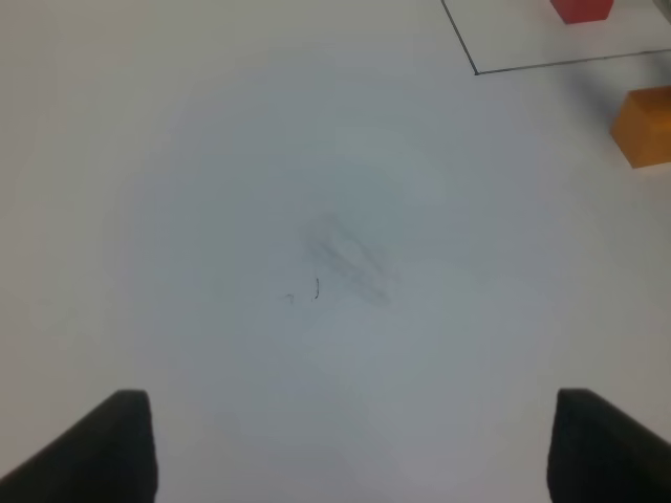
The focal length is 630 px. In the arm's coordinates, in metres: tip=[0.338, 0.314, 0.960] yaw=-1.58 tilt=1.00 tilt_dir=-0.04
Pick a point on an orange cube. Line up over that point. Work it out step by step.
Orange cube: pixel (642, 128)
Spot straight below the gripper: below the image
Offset right in the image ~ 0.218 m
Offset up in the image ~ 0.278 m
Image right, in the arm's axes = (cos(yaw), sin(yaw)) = (cos(-1.58), sin(-1.58)) = (-0.009, -1.000)
Image up, in the arm's axes = (-sin(yaw), cos(yaw)) = (1.000, -0.009)
Move = offset right * image right + offset up * image up = 0.218 * (-0.009, -1.000) + 0.278 * (1.000, -0.009) = (0.276, -0.221) m
Goal = tip + move = (0.338, 0.314) + (0.276, -0.221) = (0.614, 0.093) m
Length of the move = sqrt(0.276**2 + (-0.221)**2) = 0.354 m
Lined up already (within 0.02 m)? 0.354 >= 0.02, so no
